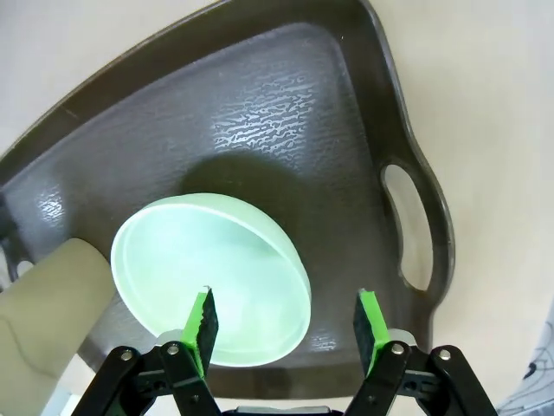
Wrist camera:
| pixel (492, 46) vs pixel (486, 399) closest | Pixel (486, 399). |
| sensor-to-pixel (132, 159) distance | 0.199 m. |
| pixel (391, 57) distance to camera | 0.129 m. |
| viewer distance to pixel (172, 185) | 0.201 m. |
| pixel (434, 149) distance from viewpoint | 0.145 m. |
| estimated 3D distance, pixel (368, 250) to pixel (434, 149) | 0.074 m. |
